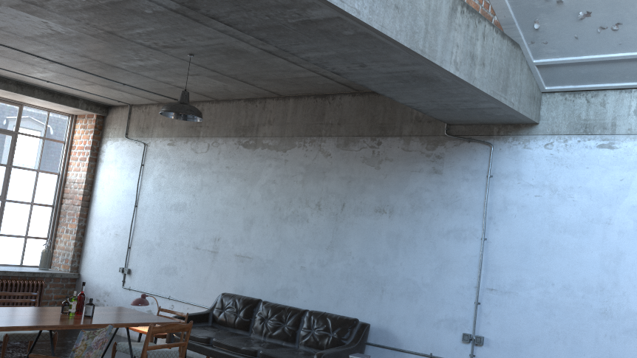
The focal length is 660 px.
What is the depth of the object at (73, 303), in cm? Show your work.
Edge pixels: (73, 291), (73, 315)
Physical size ≈ 23.8 cm
Apparent size = 315 - 291 = 24 px
Depth = focal length · physical size / apparent size = 660 · 23.8 / 24 = 654.5 cm
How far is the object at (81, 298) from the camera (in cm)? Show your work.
Edge pixels: (82, 281), (79, 315)
Physical size ≈ 33.7 cm
Apparent size = √((82 - 79)² + (315 - 281)²) = 34 px
Depth = focal length · physical size / apparent size = 660 · 33.7 / 34 = 654.2 cm
